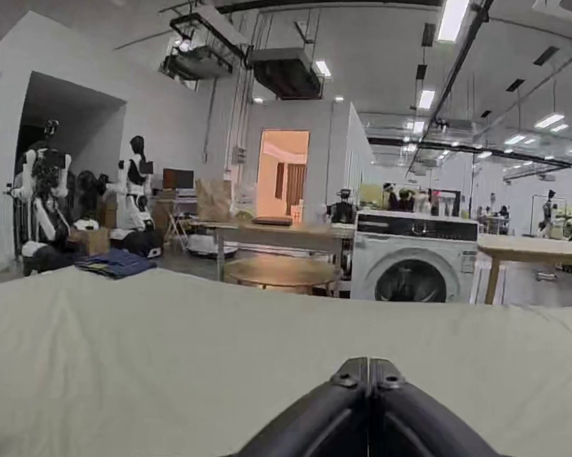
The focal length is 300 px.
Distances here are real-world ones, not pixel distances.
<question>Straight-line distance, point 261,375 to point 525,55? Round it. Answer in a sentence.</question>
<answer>The direct distance between point 261,375 and point 525,55 works out to 8.8 m.</answer>
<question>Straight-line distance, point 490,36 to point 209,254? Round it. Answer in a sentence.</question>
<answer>The direct distance between point 490,36 and point 209,254 works out to 7.4 m.</answer>
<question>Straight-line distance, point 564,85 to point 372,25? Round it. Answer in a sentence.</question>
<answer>The direct distance between point 564,85 and point 372,25 works out to 5.0 m.</answer>
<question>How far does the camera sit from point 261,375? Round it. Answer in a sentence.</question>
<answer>The image puts point 261,375 at a depth of 0.5 m.</answer>
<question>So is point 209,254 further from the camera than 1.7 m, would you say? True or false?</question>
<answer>true</answer>
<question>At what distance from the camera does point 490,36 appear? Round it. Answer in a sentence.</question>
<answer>Measured from the camera, point 490,36 is 4.9 m away.</answer>
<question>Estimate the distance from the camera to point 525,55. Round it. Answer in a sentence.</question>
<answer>The estimated depth of point 525,55 from the camera is 5.1 m.</answer>
